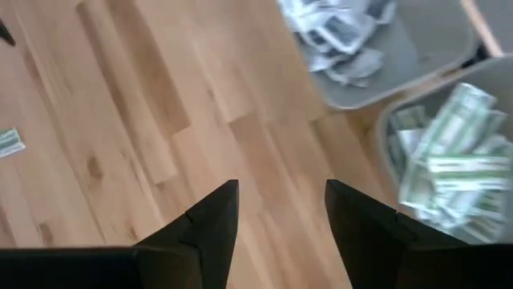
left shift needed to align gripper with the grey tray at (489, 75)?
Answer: No
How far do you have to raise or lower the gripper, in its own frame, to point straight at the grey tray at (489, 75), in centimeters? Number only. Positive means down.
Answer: -3.2
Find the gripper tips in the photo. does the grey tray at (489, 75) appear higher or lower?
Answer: Higher
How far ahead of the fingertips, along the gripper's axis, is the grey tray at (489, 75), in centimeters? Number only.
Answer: 14.7
